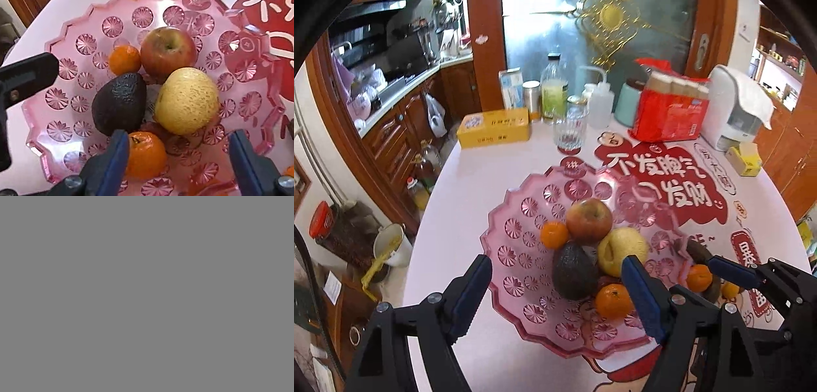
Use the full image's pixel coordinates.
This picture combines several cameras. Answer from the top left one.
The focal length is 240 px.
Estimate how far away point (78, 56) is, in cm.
29.1
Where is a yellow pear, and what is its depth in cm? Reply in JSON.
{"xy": [187, 100], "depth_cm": 21.4}
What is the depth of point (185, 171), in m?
0.209
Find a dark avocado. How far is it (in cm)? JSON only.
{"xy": [120, 103], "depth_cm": 23.4}
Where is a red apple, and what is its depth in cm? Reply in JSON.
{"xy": [168, 48], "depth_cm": 26.1}
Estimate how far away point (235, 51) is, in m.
0.275
